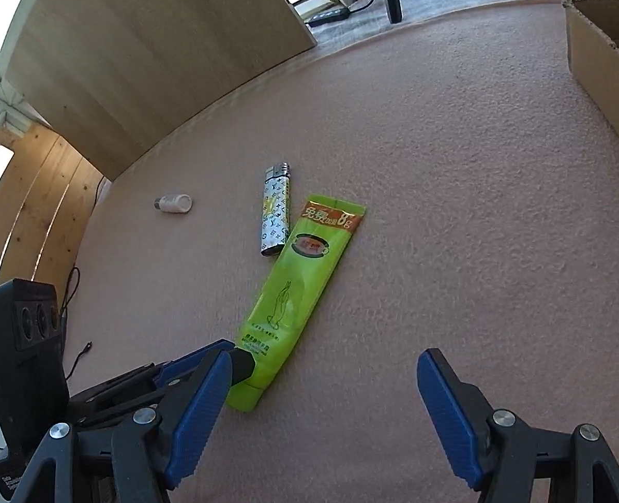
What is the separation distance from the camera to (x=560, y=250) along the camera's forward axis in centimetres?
12.7

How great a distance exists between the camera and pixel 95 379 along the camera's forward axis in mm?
339

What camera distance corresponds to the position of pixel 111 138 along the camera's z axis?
20.48 inches

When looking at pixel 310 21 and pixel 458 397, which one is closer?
pixel 458 397

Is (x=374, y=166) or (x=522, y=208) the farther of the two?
(x=374, y=166)

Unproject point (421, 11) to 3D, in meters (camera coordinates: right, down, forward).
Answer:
(0.125, -0.282, 0.276)

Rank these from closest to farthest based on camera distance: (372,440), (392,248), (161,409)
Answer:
1. (161,409)
2. (372,440)
3. (392,248)

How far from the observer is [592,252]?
116mm

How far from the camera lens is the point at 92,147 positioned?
0.541 metres

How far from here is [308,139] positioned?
0.270 metres

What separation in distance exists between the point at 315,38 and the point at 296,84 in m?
0.108

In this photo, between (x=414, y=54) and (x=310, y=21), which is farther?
(x=310, y=21)

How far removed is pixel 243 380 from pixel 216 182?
0.733ft

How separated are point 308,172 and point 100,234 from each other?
1.613ft

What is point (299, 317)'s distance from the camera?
0.190 meters

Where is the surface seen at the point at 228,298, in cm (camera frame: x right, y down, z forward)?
(-6.4, 3.7, 24.5)

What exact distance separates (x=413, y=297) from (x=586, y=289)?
0.096 m

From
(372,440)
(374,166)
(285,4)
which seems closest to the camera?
(372,440)

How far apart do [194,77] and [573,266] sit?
50.3cm

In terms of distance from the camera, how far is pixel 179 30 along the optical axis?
34.3 centimetres

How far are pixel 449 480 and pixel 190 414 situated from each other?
12.6 centimetres

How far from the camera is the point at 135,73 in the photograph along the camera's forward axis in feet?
1.313

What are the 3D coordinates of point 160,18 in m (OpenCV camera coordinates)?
(-0.212, -0.329, 0.324)
